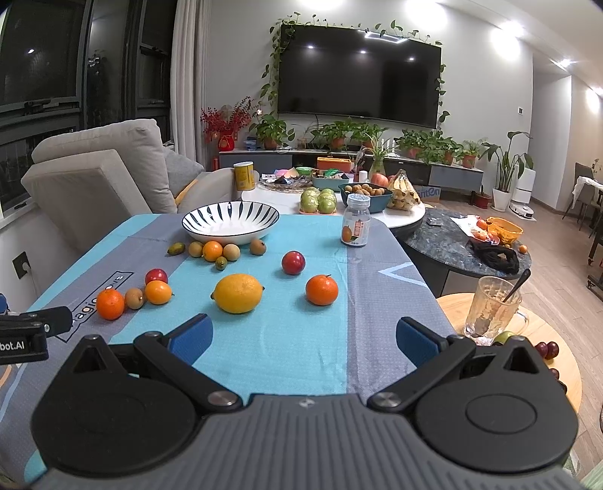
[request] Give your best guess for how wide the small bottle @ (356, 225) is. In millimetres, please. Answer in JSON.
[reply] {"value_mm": 46}
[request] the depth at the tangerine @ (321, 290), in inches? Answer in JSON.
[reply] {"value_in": 13.0}
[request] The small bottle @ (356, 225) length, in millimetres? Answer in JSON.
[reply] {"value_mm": 92}
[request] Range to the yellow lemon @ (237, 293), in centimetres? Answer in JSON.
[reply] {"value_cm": 30.3}
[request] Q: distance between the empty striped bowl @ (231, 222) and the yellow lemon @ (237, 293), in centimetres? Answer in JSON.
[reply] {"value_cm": 28.7}
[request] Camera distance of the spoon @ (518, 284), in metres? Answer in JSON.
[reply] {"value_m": 0.379}
